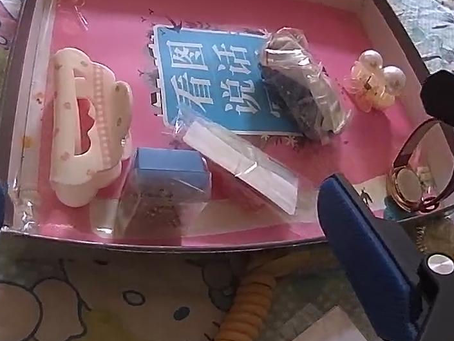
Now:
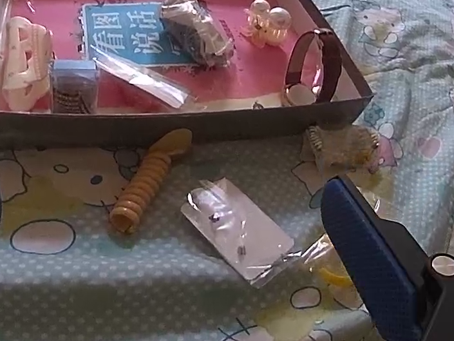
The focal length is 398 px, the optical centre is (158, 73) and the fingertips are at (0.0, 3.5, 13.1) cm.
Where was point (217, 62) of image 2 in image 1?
[332, 139]
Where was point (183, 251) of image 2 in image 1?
out of view
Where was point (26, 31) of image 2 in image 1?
[83, 74]
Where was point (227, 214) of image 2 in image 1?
out of view
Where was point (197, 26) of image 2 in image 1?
[313, 88]
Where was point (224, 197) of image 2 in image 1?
[333, 332]
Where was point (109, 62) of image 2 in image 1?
[200, 132]
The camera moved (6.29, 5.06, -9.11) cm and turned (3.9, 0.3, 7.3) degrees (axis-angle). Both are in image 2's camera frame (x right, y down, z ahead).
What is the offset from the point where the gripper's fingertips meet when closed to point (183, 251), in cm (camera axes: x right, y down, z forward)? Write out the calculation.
In image 1: out of view, so can't triangulate
Depth ≈ 21.1 cm
Right of the camera ≈ 1.4 cm
Down from the camera ≈ 10.2 cm
Offset = (right, down, depth) - fingertips = (1.4, 10.2, 21.1) - (0.0, 3.5, 13.1) = (1.4, 6.7, 8.0) cm
If I closed now, would that point be between the fingertips? no
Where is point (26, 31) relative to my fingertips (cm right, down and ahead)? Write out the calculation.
In image 1: (83, 74)
Lens distortion: small
With the camera's turn undone = (83, 74) rotated by (-3.9, -0.3, -7.3) degrees = (83, 111)
Parallax in y = 111 - 31 = 80 px
Pixels from centre = 111 - 73 = 38 px
Depth = (focal length · move down - pixels from centre · move ahead) / parallax = (398 · 5.06 - 38 · (-9.11)) / 80 = (2013.88 - (-346.18)) / 80 = 2360.06 / 80 = 29.5 cm
Right of the camera ≈ -10.3 cm
Down from the camera ≈ -3.2 cm
Offset = (right, down, depth) - fingertips = (-10.3, -3.2, 29.5) - (0.0, 3.5, 13.1) = (-10.3, -6.7, 16.4) cm
If I closed now, would that point be between the fingertips? no
